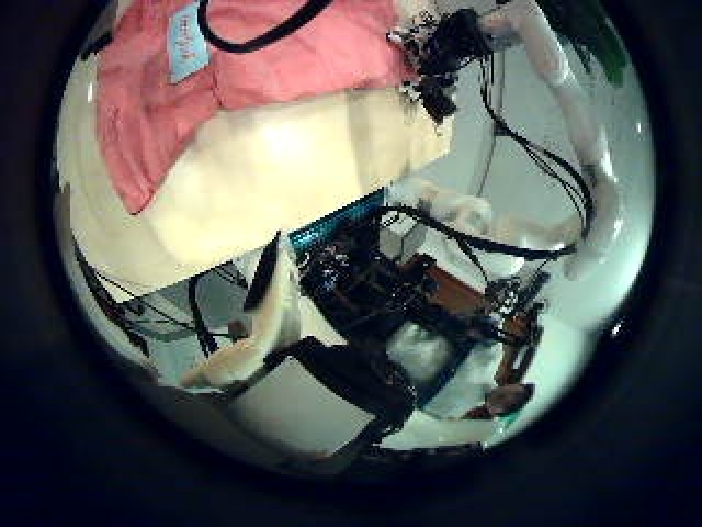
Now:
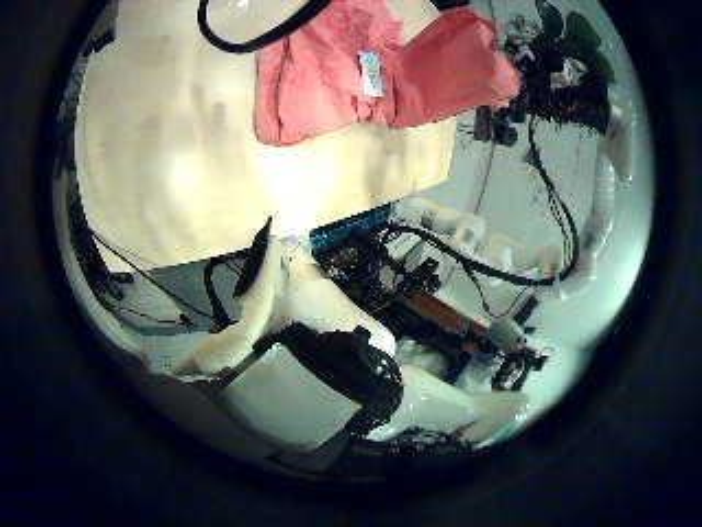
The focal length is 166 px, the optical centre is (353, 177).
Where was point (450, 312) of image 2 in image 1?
[458, 286]
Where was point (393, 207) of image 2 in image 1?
[387, 191]
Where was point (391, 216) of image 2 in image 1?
[385, 201]
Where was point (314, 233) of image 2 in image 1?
[298, 232]
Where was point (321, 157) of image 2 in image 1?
[276, 154]
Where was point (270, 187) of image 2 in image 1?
[223, 201]
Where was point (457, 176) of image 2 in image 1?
[460, 146]
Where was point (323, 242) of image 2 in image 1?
[308, 240]
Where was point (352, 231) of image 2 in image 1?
[340, 224]
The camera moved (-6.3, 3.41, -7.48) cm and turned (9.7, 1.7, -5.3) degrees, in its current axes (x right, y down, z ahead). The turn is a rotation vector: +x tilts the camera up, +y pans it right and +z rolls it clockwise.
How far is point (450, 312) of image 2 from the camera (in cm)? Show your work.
Same point in image 1: (458, 286)
Lens distortion: too large to triangulate
Depth ≈ 112.2 cm
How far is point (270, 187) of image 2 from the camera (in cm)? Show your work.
Same point in image 1: (223, 201)
Lens distortion: too large to triangulate
Depth ≈ 27.3 cm
